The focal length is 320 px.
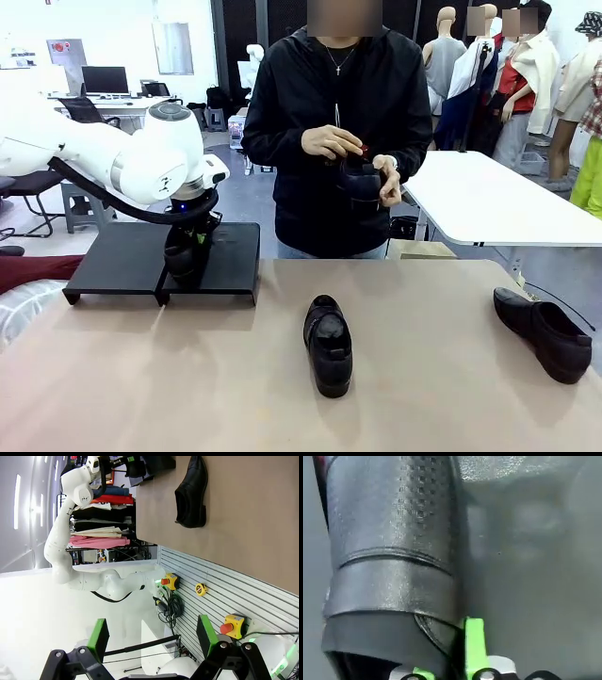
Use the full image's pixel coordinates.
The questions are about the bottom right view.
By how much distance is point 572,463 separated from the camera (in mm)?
189

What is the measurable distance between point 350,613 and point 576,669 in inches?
7.55

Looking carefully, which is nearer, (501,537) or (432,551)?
(432,551)

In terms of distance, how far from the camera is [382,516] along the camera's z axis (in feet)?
0.41

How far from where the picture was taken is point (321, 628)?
24.3 cm

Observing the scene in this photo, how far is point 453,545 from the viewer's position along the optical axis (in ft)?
0.45

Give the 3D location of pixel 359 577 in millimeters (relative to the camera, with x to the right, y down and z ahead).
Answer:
(-36, 4, 119)

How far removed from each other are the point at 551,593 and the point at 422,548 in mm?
125

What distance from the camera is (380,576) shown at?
117 mm

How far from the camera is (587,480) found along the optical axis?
191 millimetres

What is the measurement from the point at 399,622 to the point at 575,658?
172 mm

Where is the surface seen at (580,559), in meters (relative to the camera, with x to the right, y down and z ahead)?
(0.088, -0.005, 0.207)

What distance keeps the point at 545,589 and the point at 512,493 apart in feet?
0.23

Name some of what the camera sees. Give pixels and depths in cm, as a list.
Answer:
- black shoe (390, 513): 12.5 cm
- black stand (544, 513): 20.1 cm

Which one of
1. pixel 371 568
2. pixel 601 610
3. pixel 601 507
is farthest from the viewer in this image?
pixel 601 610

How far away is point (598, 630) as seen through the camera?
221 millimetres

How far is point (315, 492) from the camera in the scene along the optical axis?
0.21 metres

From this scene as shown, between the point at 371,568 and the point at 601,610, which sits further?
the point at 601,610
